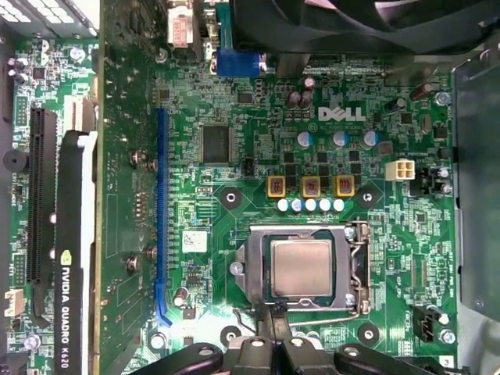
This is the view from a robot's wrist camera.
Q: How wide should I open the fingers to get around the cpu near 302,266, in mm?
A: 32
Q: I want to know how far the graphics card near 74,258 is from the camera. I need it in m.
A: 0.096
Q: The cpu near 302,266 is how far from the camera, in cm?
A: 16.2
